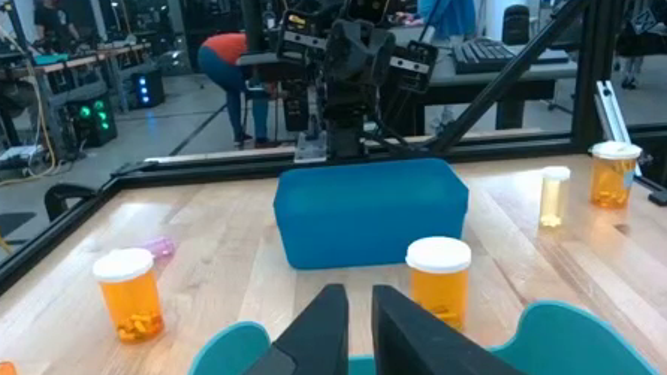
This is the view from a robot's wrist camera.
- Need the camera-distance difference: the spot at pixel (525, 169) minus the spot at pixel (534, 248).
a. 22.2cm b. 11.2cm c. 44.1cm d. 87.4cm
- a
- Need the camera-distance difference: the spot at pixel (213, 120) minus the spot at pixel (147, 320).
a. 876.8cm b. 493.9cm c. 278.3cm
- b
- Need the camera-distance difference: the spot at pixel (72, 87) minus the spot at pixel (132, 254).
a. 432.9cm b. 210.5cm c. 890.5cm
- a
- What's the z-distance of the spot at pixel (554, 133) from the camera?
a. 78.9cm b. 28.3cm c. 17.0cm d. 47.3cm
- a
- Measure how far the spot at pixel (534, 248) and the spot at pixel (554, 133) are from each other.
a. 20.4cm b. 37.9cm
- b
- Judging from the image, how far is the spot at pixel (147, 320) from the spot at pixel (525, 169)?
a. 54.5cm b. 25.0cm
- a
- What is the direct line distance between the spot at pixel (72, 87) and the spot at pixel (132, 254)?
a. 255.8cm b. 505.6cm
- b
